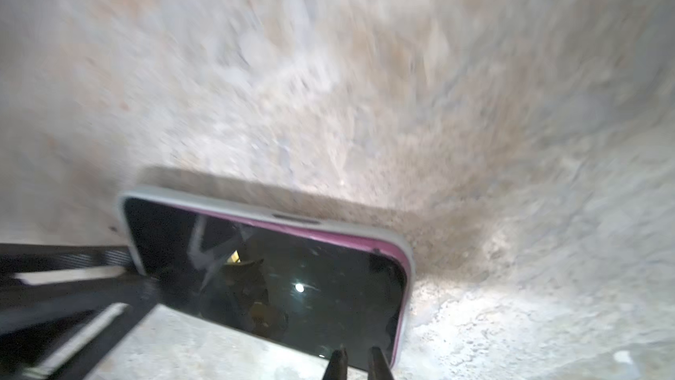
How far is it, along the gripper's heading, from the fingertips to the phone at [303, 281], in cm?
Around 3.6 centimetres to go.
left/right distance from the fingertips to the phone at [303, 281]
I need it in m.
Roughly 0.021 metres left.
